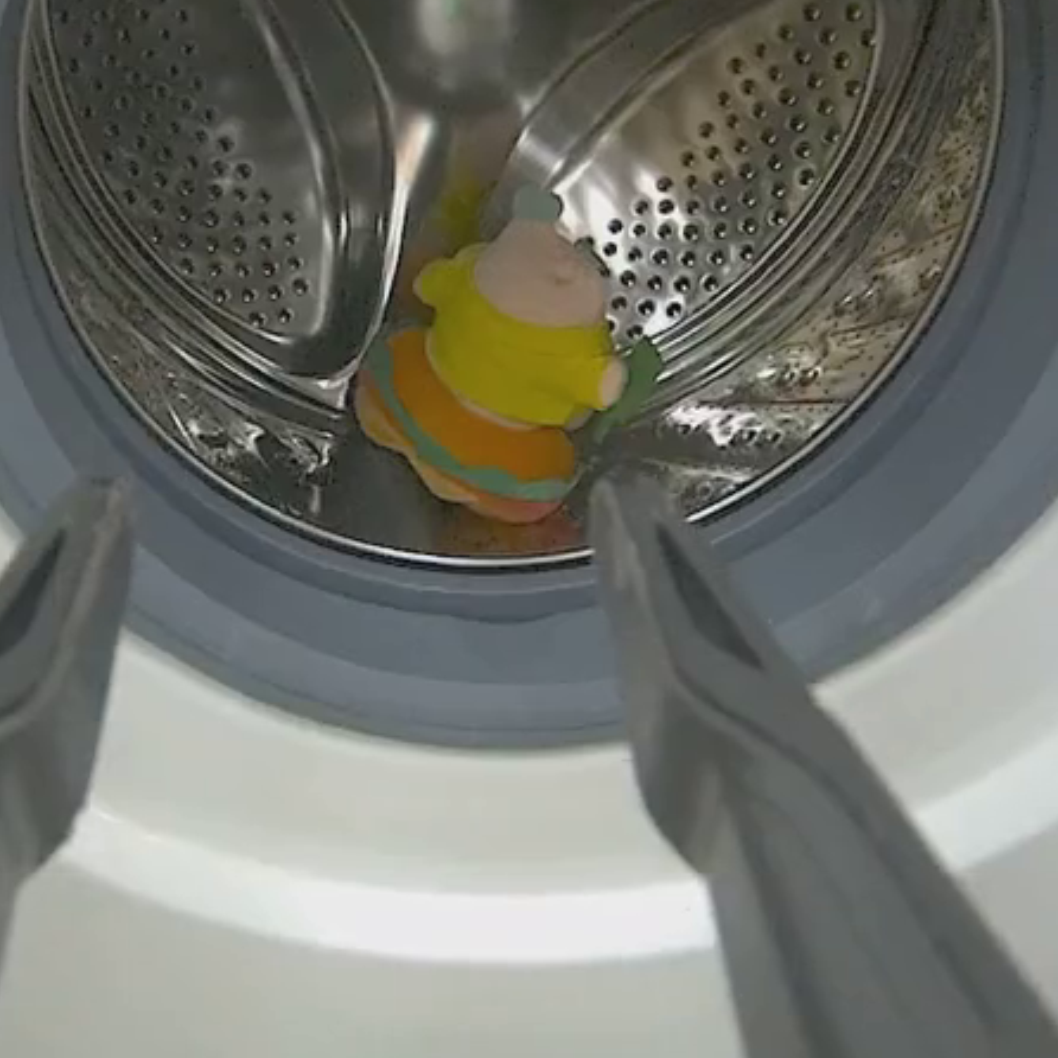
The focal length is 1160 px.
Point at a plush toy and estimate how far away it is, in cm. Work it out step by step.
Location: (482, 383)
Endpoints: (423, 482), (585, 255)
Size in pixels = sqrt((585 - 423)**2 + (482 - 255)**2) = 279 px
True size ~ 15.4 cm
Distance = focal length * true size / size in pixels = 1160 * 15.4 / 279 = 64.0 cm
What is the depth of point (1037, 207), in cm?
31.7
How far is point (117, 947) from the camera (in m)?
0.409
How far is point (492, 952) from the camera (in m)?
0.404
